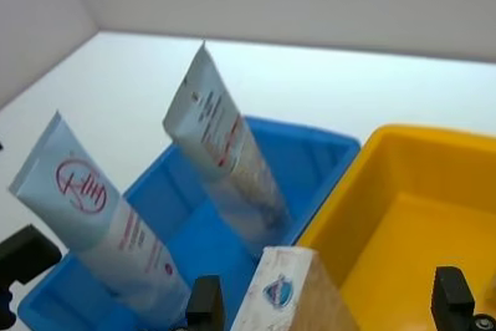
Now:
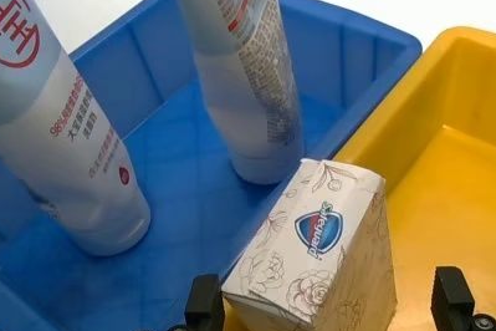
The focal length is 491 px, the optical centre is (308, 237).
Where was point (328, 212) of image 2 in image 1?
[283, 269]
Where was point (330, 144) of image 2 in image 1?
[298, 228]
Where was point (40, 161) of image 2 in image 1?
[113, 267]
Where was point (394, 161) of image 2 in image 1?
[356, 227]
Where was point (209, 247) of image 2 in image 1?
[235, 311]
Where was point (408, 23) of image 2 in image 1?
[368, 117]
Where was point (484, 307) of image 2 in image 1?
hidden
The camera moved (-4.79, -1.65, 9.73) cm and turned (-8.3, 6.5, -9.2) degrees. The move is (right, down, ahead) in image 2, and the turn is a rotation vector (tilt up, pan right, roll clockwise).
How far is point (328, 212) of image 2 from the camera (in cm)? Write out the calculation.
Match in image 1: (283, 269)
Lens distortion: small
Without the rotation = (283, 269) rotated by (8.3, -6.5, 9.2) degrees = (228, 189)
Parallax in x = 228 - 328 = -100 px
Pixels from centre = 228 - 308 = -80 px
Depth = (focal length * move right - pixels from centre * move ahead) / parallax = (491 * (-4.79) - (-80) * 9.73) / (-100) = (-2351.89 - (-778.4)) / (-100) = -1573.49 / (-100) = 15.7 cm
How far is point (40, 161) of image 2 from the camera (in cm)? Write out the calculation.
Match in image 1: (113, 267)
Lens distortion: small
Without the rotation = (113, 267) rotated by (8.3, -6.5, 9.2) degrees = (47, 157)
Parallax in x = 47 - 40 = 7 px, too small to triangulate
Depth by eye ≈ 21.8 cm
